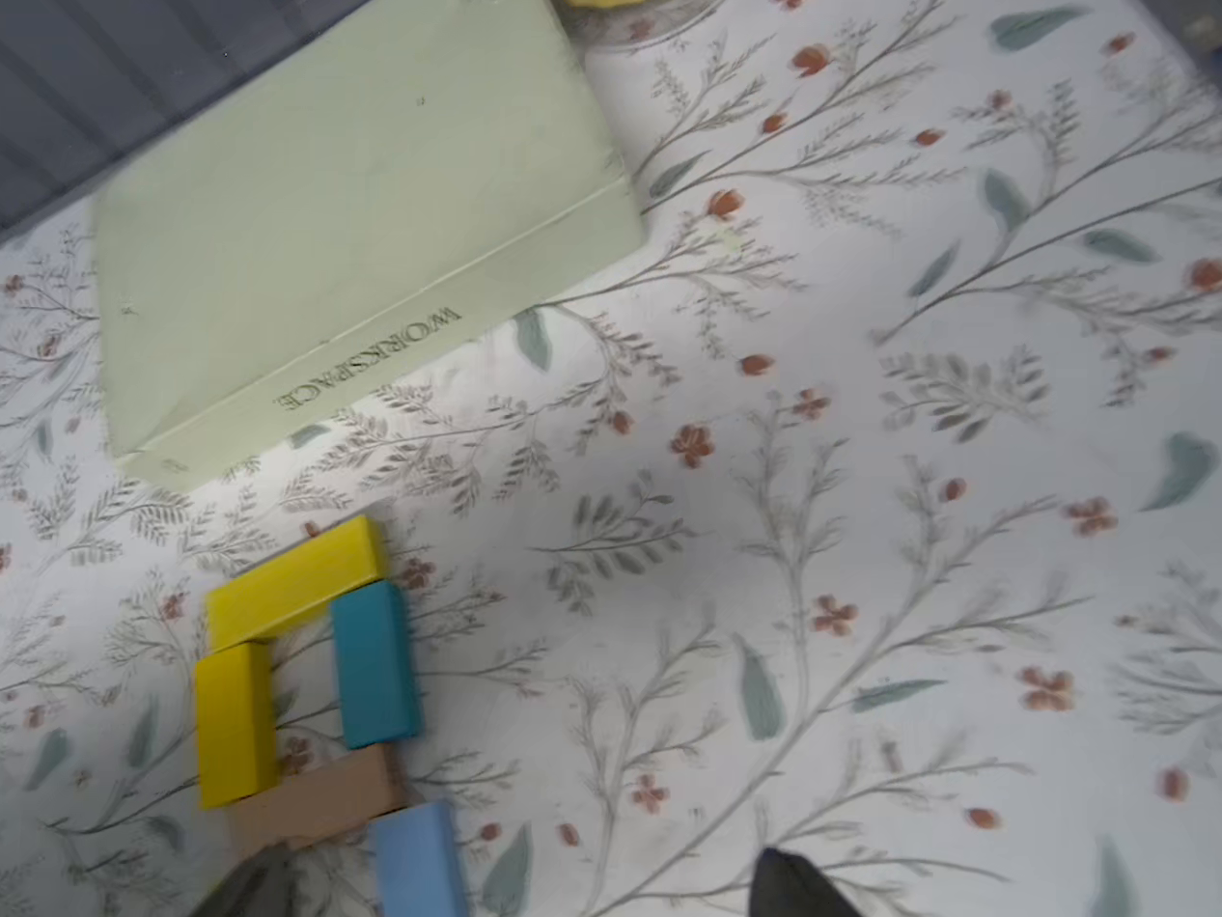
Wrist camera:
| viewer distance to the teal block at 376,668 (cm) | 26.7 |
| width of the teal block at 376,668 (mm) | 34 |
